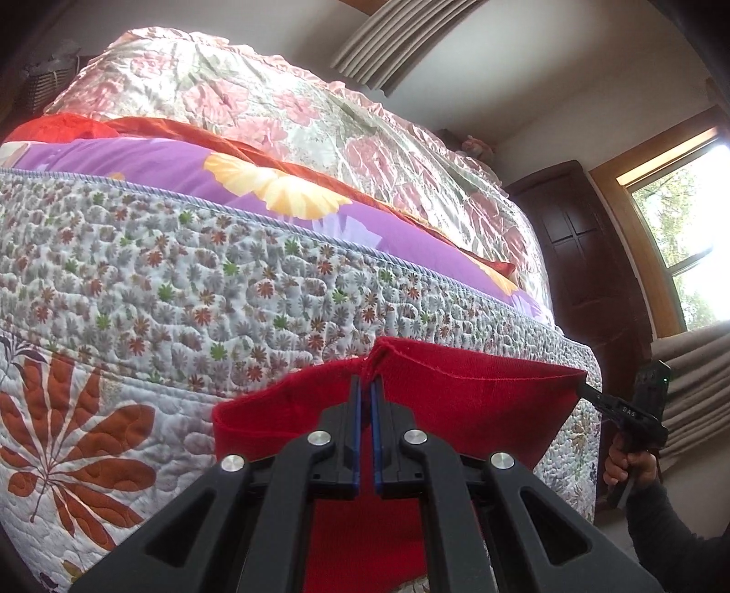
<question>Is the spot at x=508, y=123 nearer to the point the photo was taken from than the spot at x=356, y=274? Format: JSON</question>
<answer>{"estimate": false}</answer>
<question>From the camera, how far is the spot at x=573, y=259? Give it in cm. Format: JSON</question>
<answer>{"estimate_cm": 105.8}</answer>
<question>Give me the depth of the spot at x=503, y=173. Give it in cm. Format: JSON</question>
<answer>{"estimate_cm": 152.2}</answer>
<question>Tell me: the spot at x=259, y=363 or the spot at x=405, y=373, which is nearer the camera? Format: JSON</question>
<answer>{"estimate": "spot at x=405, y=373"}</answer>
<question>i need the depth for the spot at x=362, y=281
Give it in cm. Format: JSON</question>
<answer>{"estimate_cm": 26.1}</answer>
